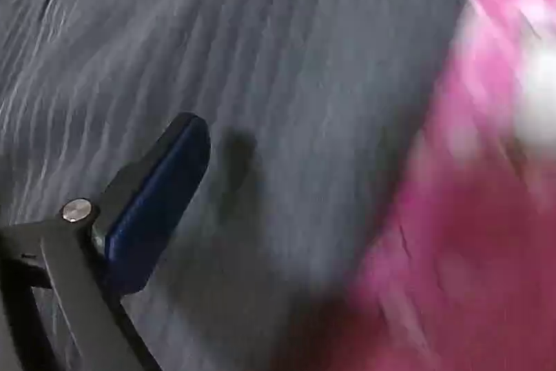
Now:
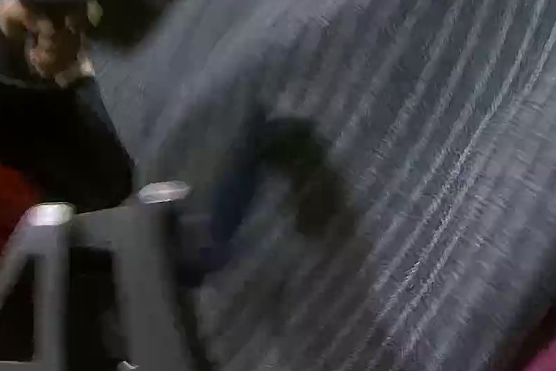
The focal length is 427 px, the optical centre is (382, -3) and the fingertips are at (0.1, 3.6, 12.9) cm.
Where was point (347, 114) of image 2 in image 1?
[109, 162]
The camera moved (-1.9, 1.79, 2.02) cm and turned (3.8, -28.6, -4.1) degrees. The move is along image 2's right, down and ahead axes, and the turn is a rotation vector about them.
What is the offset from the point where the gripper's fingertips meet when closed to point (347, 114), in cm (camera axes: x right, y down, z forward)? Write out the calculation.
Match in image 1: (109, 162)
Lens distortion: too large to triangulate
Estimated depth: about 12.7 cm
Right of the camera = (x - centre x) * depth / focal length = (347 - 382) * 12.7 / 427 = -1.0 cm
Down from the camera = (y - centre y) * depth / focal length = (114 - (-3)) * 12.7 / 427 = 3.5 cm
From the fingertips = (right, down, depth) - fingertips = (-1.0, 3.5, 12.7) - (0.1, 3.6, 12.9) = (-1.1, -0.1, -0.2) cm
Between the fingers? yes
